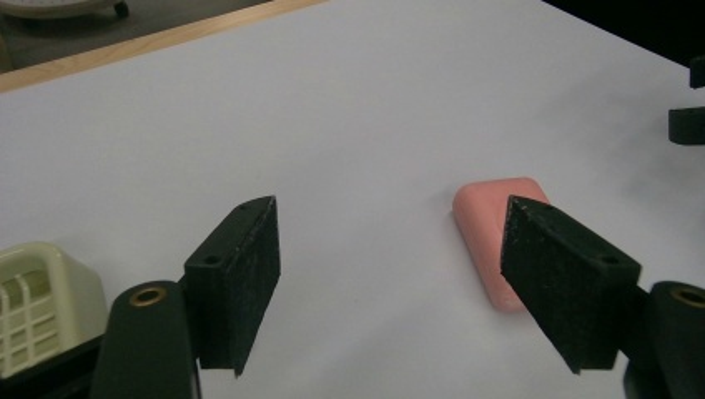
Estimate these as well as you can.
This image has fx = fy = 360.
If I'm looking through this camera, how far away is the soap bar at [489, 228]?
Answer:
20.2 centimeters
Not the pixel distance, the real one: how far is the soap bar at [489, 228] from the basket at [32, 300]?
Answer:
24.0 centimeters
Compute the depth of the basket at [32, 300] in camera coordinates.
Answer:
17.8 centimeters
